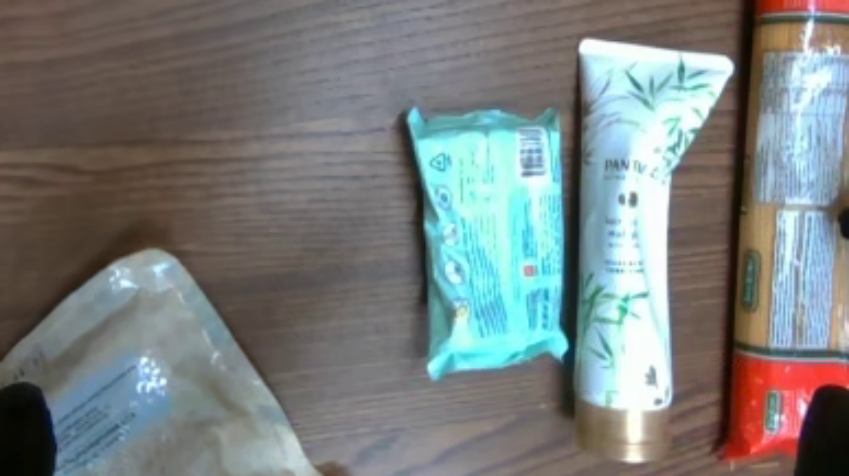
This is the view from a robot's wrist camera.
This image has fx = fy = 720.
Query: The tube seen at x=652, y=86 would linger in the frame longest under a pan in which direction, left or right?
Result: right
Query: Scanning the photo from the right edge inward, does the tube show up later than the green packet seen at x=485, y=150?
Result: no
